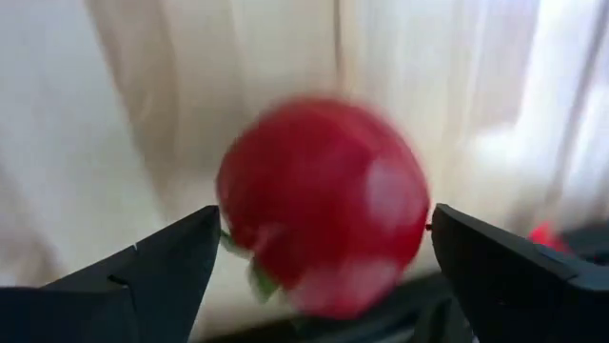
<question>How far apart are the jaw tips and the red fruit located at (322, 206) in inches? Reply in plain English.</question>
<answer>1 inch, roughly.</answer>
